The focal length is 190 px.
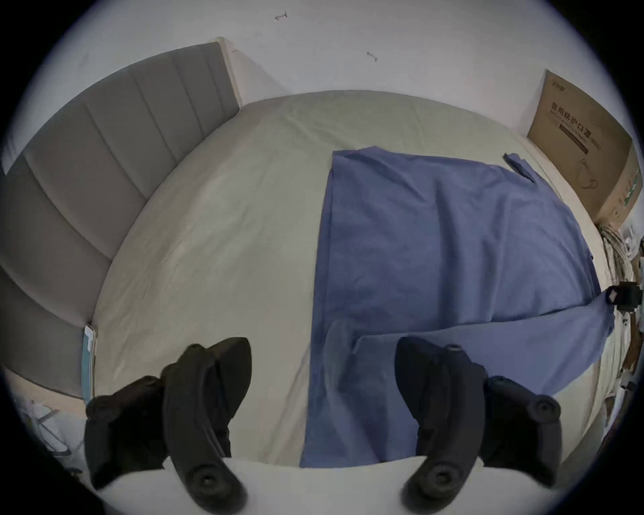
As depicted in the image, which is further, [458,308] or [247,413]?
[458,308]

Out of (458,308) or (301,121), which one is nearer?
(458,308)

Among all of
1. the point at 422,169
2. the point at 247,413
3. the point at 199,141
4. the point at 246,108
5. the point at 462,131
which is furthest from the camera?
the point at 246,108

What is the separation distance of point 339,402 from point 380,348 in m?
0.05

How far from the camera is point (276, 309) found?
0.513 feet

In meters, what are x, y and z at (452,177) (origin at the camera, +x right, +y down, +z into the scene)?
(0.183, -0.113, 0.211)

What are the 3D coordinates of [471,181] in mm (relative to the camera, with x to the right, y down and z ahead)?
(218, -113, 208)

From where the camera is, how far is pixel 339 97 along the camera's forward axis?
0.50 m

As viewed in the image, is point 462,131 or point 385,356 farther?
point 462,131

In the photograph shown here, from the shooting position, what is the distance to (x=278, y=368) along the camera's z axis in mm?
130

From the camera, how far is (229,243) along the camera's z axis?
0.656 ft

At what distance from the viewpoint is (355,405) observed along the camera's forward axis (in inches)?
4.26

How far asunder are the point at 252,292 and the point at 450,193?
0.836ft

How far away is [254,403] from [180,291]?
0.467ft

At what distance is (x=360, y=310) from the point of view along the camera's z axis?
0.15 metres

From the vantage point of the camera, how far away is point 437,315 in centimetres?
13.4

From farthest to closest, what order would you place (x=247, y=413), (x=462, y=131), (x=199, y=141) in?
(x=199, y=141) → (x=462, y=131) → (x=247, y=413)

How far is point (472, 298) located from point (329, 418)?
0.15m

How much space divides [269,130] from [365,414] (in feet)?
1.69

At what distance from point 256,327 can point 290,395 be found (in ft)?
0.21

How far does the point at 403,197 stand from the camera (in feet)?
0.65

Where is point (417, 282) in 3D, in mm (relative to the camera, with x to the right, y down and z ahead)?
(82, 20, 151)

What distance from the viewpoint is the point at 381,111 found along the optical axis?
0.39m
